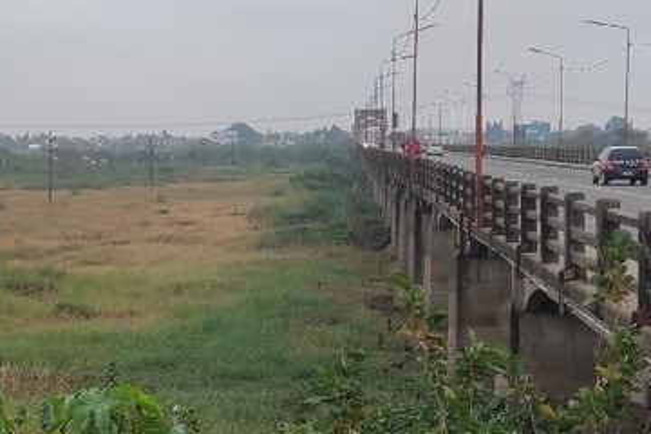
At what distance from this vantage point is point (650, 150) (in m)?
69.1

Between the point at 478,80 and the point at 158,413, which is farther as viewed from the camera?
the point at 478,80

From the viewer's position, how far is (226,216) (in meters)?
70.2

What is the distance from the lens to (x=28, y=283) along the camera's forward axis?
3784cm

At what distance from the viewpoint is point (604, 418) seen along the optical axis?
481cm

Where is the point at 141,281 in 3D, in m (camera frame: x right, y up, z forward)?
(-4.90, -1.71, 39.25)

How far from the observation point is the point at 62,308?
109ft

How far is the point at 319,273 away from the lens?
41347 mm

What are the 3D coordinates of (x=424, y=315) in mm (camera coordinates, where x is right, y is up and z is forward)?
(404, -407, 6129)

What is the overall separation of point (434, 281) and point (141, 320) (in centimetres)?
626

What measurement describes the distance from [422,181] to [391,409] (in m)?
27.3

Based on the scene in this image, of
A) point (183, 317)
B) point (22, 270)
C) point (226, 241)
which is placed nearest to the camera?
point (183, 317)

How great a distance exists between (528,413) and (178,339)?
74.7ft

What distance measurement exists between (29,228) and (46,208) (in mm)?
13375

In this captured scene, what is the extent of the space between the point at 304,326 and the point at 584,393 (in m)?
24.9

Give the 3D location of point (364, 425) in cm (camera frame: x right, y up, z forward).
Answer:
(16, -86, 606)

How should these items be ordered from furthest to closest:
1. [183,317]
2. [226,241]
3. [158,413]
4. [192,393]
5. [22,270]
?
[226,241] → [22,270] → [183,317] → [192,393] → [158,413]

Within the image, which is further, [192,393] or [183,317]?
[183,317]

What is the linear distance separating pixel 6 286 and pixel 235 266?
8711mm

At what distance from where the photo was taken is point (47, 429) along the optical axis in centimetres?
456

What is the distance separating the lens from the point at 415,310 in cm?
602

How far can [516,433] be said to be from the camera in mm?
4916
